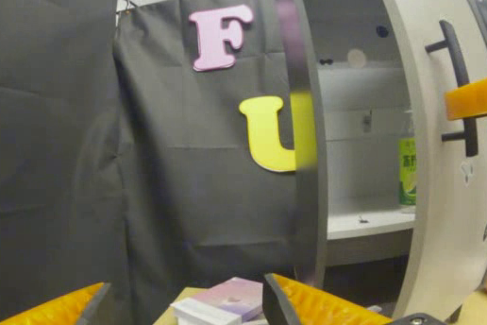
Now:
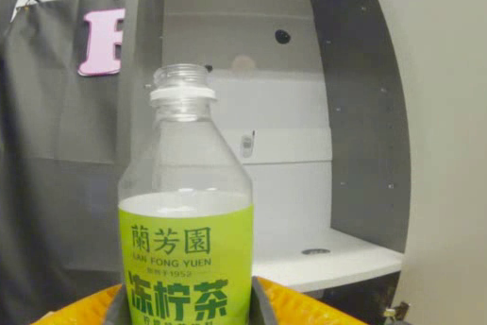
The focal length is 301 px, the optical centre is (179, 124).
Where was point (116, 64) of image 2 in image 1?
[228, 59]
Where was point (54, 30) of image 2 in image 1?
[161, 31]
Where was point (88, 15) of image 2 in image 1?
[192, 16]
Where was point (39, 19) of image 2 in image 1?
[144, 21]
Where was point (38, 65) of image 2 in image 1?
[155, 64]
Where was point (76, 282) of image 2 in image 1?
[209, 257]
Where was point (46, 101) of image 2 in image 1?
[170, 96]
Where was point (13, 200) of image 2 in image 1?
[148, 187]
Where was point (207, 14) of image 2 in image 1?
[321, 16]
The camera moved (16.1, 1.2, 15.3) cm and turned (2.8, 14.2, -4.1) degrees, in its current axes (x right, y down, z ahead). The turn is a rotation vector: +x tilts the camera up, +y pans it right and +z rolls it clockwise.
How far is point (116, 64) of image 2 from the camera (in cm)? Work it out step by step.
Match in image 1: (228, 59)
Lens distortion: too large to triangulate
Depth by eye ≈ 110.8 cm
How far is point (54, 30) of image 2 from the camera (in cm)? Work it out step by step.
Match in image 1: (161, 31)
Lens distortion: too large to triangulate
Depth by eye ≈ 114.9 cm
